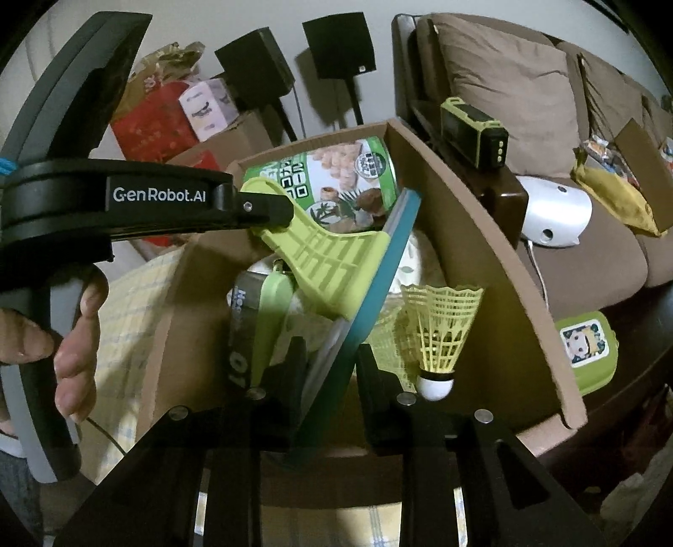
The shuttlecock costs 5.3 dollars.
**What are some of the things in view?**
There is a cardboard box holding a shuttlecock, a printed can and a flat teal item, with a sofa, cushions and two speakers on stands behind it.

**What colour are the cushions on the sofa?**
Greyish brown

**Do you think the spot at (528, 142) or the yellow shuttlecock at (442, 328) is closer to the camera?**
yellow shuttlecock at (442, 328)

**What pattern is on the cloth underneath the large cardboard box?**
A checked pattern

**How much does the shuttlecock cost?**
The shuttlecock costs 5.3 dollars.

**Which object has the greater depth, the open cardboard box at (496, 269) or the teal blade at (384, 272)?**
teal blade

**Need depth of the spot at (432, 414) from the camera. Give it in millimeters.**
66

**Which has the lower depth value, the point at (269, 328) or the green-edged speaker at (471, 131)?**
point at (269, 328)

